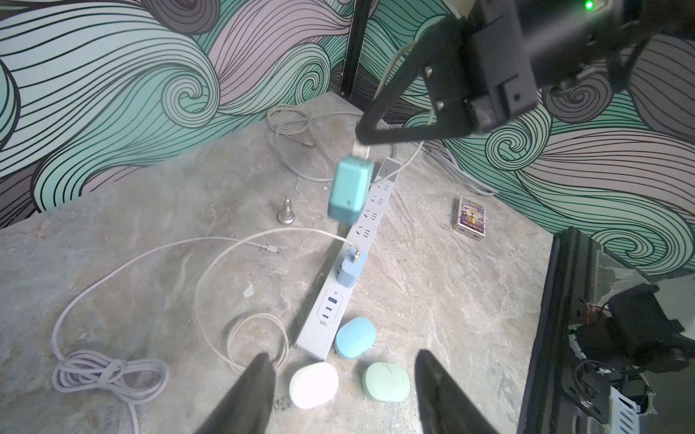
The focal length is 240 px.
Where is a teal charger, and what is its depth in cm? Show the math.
Position in the image: (351, 179)
Endpoints: (332, 185), (367, 194)
Span in the image = sqrt((367 - 332)**2 + (194 - 185)**2) = 36 px
Physical span ~ 2.7 cm
Depth = focal length * physical span / span in the image = 240 * 2.7 / 36 = 18.0 cm
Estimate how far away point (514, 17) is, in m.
0.11
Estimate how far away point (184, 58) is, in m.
0.43
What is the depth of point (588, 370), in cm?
37.9
